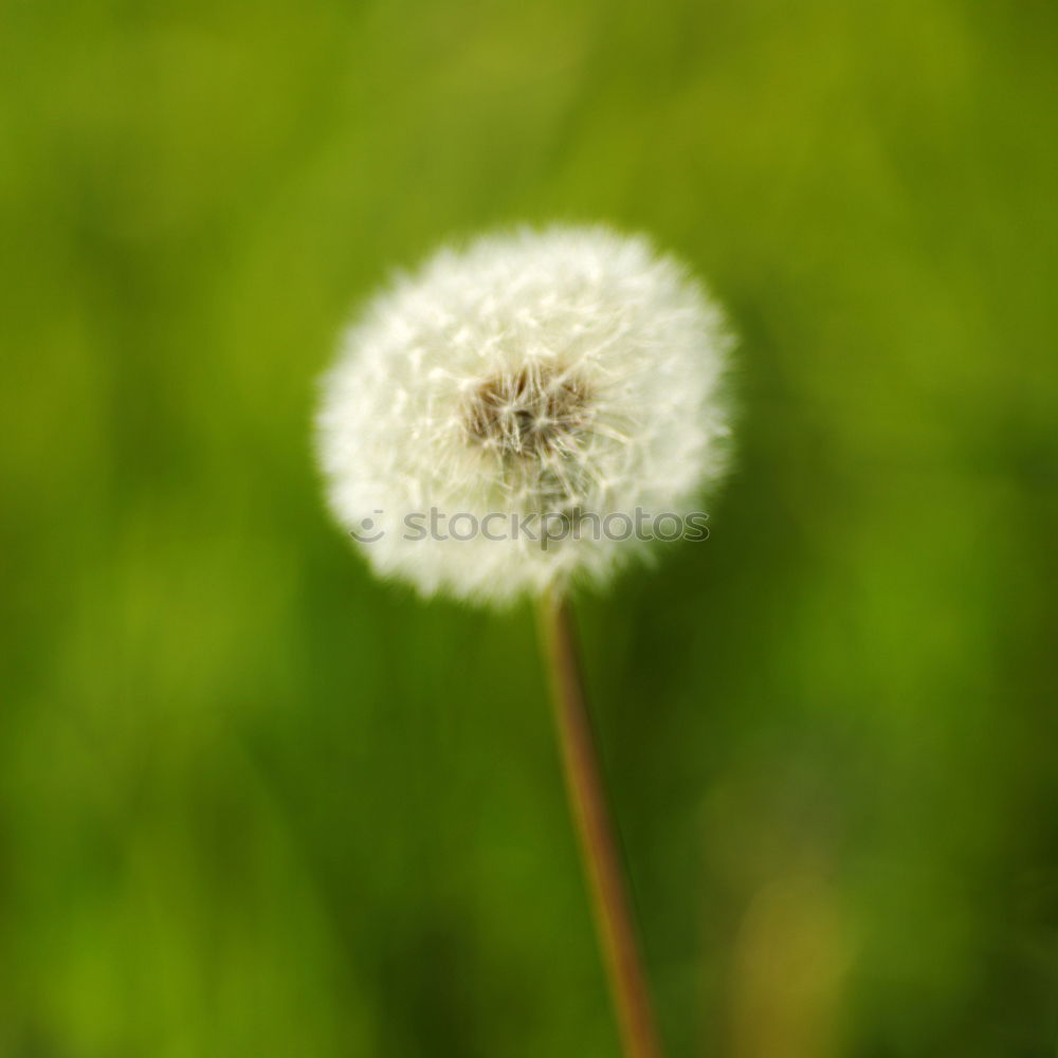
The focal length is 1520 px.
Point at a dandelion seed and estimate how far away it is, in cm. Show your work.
Location: (524, 405)
Edge pixels: (330, 494), (721, 316)
Apparent size = sqrt((721 - 330)^2 + (494 - 316)^2) = 430 px
Physical size: about 4.4 cm
Distance from the camera = focal length * physical size / apparent size = 1520 * 4.4 / 430 = 15.6 cm
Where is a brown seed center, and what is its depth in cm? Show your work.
Location: (527, 412)
Edge pixels: (467, 421), (587, 402)
Apparent size = sqrt((587 - 467)^2 + (421 - 402)^2) = 121 px
Physical size: about 1.3 cm
Distance from the camera = focal length * physical size / apparent size = 1520 * 1.3 / 121 = 16.3 cm
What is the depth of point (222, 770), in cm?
19.8
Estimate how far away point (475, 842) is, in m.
0.19
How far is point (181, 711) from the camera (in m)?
0.20
